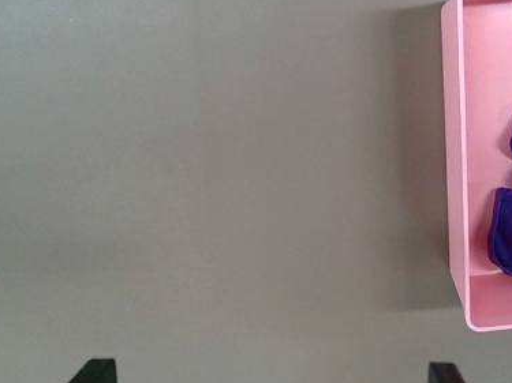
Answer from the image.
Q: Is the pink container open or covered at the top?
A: It is open at the top.
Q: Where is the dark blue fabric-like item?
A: In the pink container
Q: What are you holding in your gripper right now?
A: Nothing
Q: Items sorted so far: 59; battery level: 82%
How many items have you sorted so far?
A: 59 items
Q: Do you know how far the fingertips are from the pink bin located at (456, 153) (centimetres)? Reply in plain English.
A: Looks like 37.7 centimeters.
